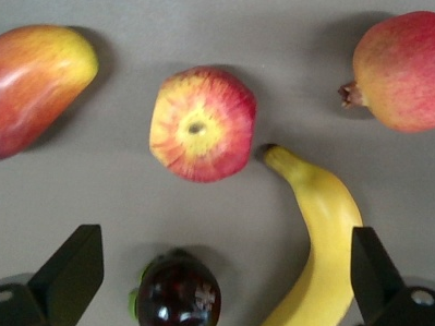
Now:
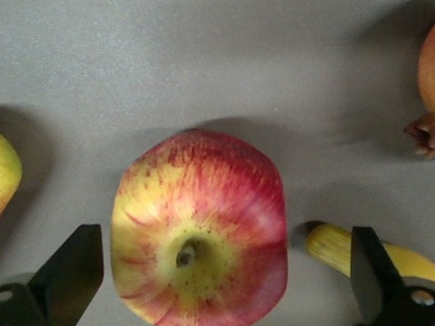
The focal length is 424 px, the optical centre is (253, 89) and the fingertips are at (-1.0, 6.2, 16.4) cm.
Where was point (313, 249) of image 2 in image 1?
[268, 159]
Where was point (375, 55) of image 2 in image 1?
[331, 43]
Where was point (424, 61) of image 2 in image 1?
[356, 49]
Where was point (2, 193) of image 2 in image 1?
[86, 79]
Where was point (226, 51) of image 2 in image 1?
[238, 22]
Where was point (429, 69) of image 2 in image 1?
[356, 54]
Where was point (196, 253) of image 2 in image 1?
[201, 129]
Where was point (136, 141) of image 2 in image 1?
[169, 68]
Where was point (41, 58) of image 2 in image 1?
[119, 2]
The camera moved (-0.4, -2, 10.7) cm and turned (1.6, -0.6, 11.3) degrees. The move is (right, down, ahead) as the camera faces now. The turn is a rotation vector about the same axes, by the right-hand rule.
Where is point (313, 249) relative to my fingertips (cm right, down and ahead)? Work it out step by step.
In image 1: (268, 159)
Lens distortion: small
Corrected for the turn = (268, 159) rotated by (-1.6, 0.6, -11.3) degrees = (287, 166)
Shift in y = 166 - 249 = -83 px
Pixels from centre = 166 - 89 = 77 px
Depth = (focal length * move down - pixels from centre * move ahead) / shift = (424 * (-2) - 77 * 10.7) / (-83) = (-848 - 823.9) / (-83) = -1671.9 / (-83) = 20.1 cm
Right of the camera = (x - centre x) * depth / focal length = (313 - 253) * 20.1 / 424 = 2.8 cm
Down from the camera = (y - centre y) * depth / focal length = (249 - 89) * 20.1 / 424 = 7.6 cm
From the fingertips = (right, down, depth) - fingertips = (2.8, 7.6, 20.1) - (-1.0, 6.2, 16.4) = (3.8, 1.4, 3.7) cm
Is that point where the fingertips would close? no
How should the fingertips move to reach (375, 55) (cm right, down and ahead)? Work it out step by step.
In image 1: (331, 43)
Lens distortion: small
Corrected for the turn = (331, 43) rotated by (-1.6, 0.6, -11.3) degrees = (326, 40)
Shift in x = 326 - 375 = -49 px
Pixels from centre = 326 - 253 = 73 px
Depth = (focal length * move right - pixels from centre * move ahead) / shift = (424 * (-0.4) - 73 * 10.7) / (-49) = (-169.6 - 781.1) / (-49) = -950.7 / (-49) = 19.4 cm
Right of the camera = (x - centre x) * depth / focal length = (375 - 253) * 19.4 / 424 = 5.6 cm
Down from the camera = (y - centre y) * depth / focal length = (55 - 89) * 19.4 / 424 = -1.6 cm
From the fingertips = (right, down, depth) - fingertips = (5.6, -1.6, 19.4) - (-1.0, 6.2, 16.4) = (6.6, -7.8, 3.0) cm
Is that point where the fingertips would close? no
